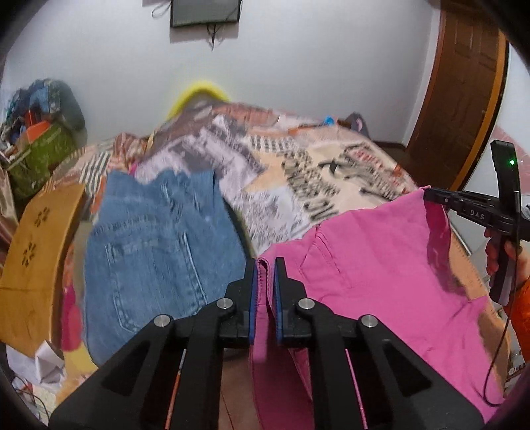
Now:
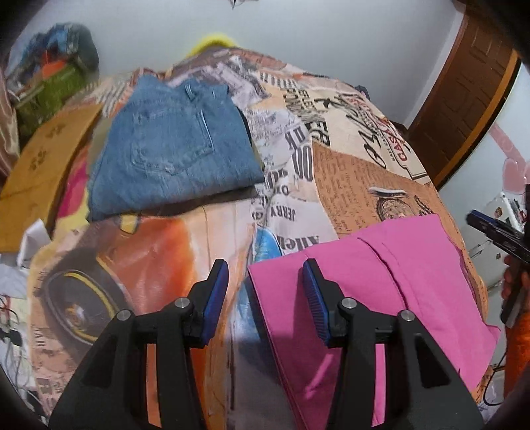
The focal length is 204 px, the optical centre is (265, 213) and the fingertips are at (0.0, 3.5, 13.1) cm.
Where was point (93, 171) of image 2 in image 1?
[82, 321]
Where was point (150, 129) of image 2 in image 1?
[128, 275]
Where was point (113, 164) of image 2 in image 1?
[100, 326]
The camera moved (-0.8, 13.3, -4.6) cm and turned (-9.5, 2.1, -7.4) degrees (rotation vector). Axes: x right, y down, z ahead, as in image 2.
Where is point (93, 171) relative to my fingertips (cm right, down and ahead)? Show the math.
In image 1: (82, 321)
Lens distortion: too large to triangulate
Depth: about 19.3 cm
Right of the camera: about -22.8 cm
Down from the camera: about -5.5 cm
From the fingertips = (right, down, depth) - fingertips = (-22.8, -5.5, 19.3) - (0.0, 3.5, 13.1) = (-22.8, -9.0, 6.2) cm
Between the fingers? no
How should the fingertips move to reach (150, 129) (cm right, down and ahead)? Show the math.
In image 1: (128, 275)
Lens distortion: too large to triangulate
Depth: about 22.6 cm
Right of the camera: about -15.5 cm
Down from the camera: about -11.2 cm
From the fingertips = (right, down, depth) - fingertips = (-15.5, -11.2, 22.6) - (0.0, 3.5, 13.1) = (-15.5, -14.7, 9.5) cm
Between the fingers? no
